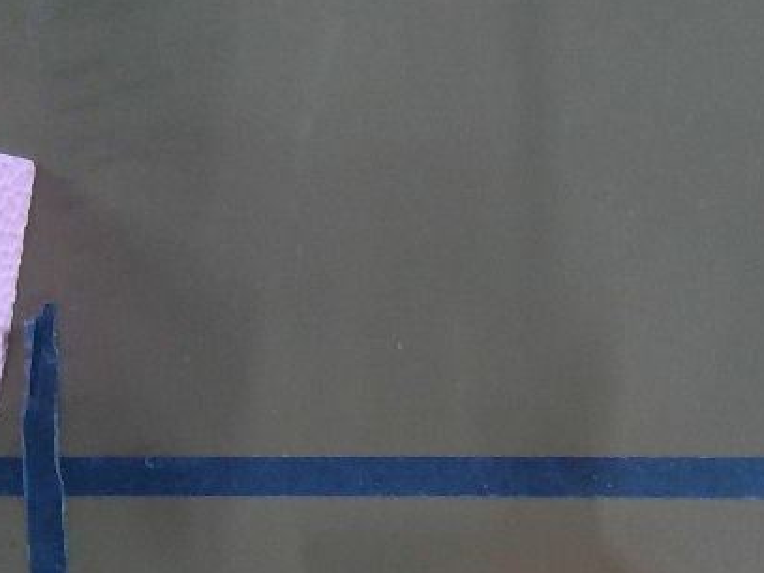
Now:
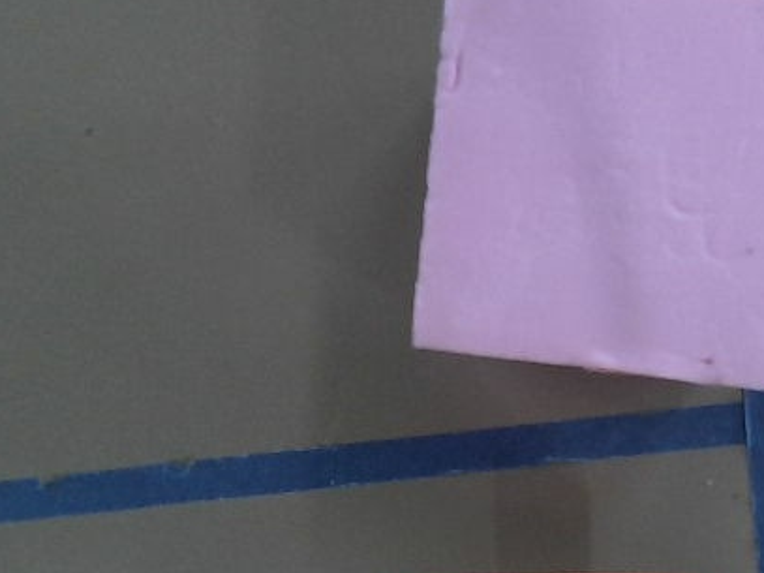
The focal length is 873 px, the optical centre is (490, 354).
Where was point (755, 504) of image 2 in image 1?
[29, 554]
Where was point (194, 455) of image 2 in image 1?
out of view
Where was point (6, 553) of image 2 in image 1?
out of view
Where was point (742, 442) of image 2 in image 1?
[18, 494]
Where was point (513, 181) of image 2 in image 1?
out of view
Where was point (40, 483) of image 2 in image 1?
out of view
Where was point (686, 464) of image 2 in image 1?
out of view
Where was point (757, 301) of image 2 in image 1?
out of view
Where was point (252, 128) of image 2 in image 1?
out of view
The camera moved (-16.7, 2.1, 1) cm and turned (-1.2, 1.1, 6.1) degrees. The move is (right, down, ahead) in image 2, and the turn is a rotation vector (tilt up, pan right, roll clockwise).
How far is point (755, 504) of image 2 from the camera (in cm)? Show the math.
In image 1: (29, 554)
Lens distortion: small
Without the rotation = (29, 554) rotated by (1.2, -1.1, -6.1) degrees = (33, 586)
Disparity in x = 33 − 755 = -722 px
Pixels from centre = 33 − 490 = -457 px
Depth = (focal length × move right − pixels from centre × move ahead) ÷ disparity = (873 × (-16.7) − (-457) × 1) ÷ (-722) = (-14579.1 − (-457)) ÷ (-722) = -14122.1 ÷ (-722) = 19.6 cm
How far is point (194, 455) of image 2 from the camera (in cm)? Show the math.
In image 1: out of view, so can't triangulate
Estimated depth ≈ 19.6 cm
